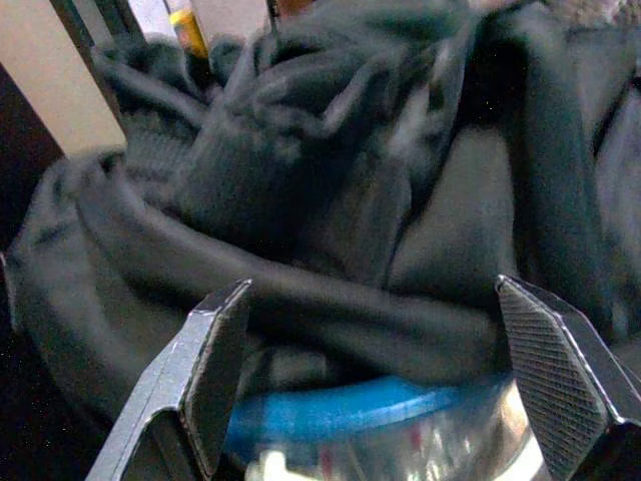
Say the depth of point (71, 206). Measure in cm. Approx. 19.0 centimetres.
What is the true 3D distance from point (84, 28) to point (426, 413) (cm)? Approx. 90.3 centimetres.
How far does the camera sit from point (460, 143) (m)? Approx. 0.131 metres.
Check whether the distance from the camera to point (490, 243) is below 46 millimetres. No.
